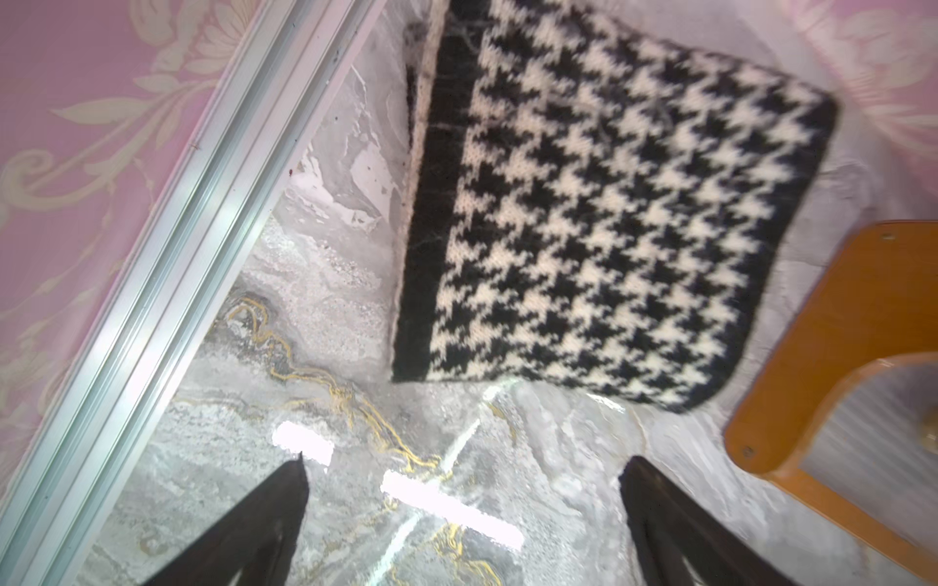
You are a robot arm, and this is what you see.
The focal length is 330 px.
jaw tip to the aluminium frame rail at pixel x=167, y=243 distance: 19cm.
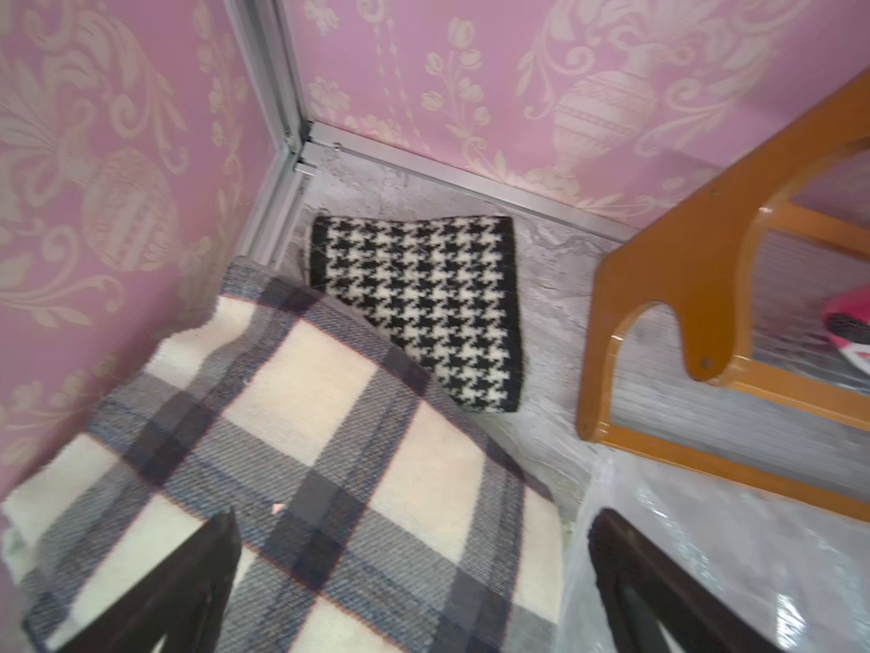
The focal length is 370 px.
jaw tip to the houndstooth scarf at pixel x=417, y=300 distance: 26cm.
